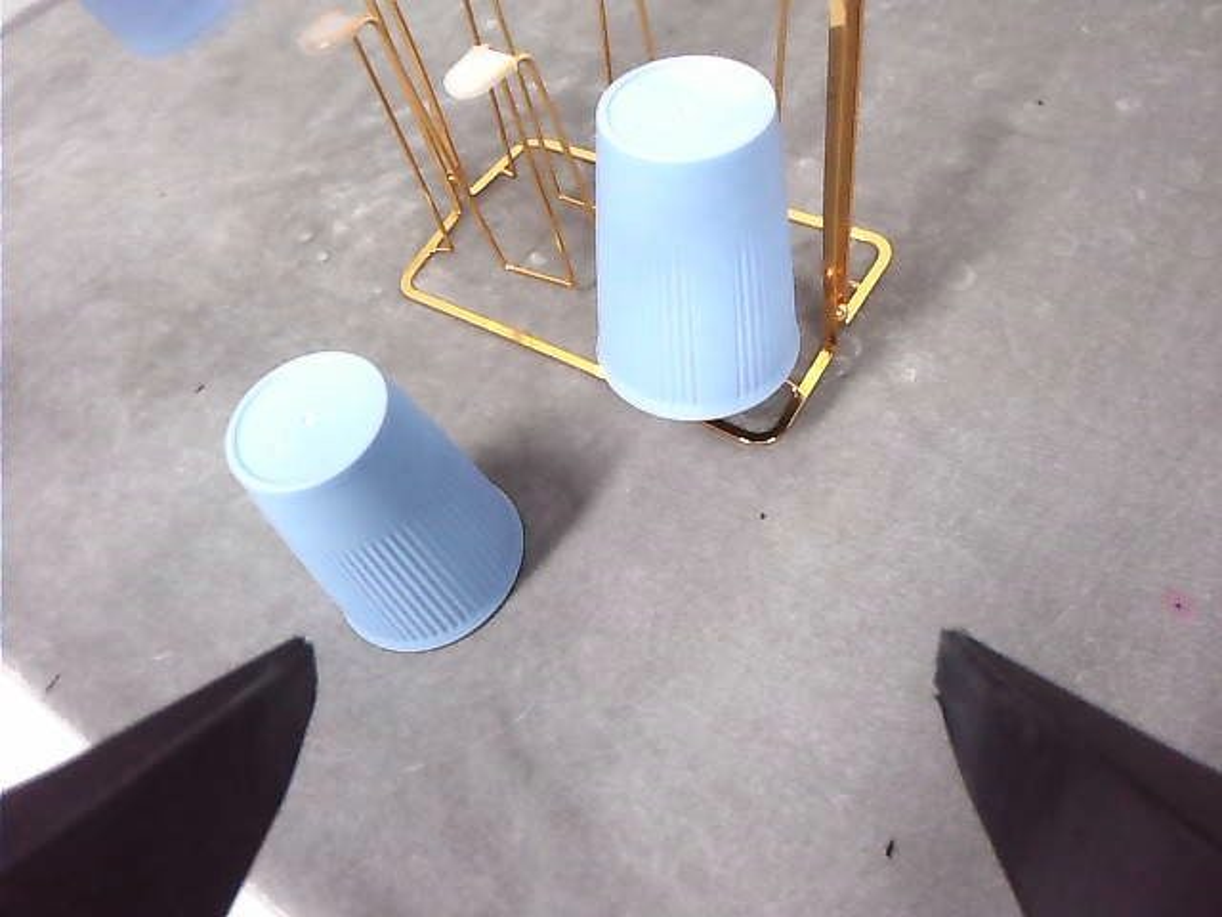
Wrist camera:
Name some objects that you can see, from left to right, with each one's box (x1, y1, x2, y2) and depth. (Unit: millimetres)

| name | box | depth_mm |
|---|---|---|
| light blue plastic cup | [225, 352, 523, 651] | 300 |
| gold metal cup rack | [300, 0, 892, 443] | 518 |
| light blue plastic cup | [596, 55, 800, 420] | 292 |

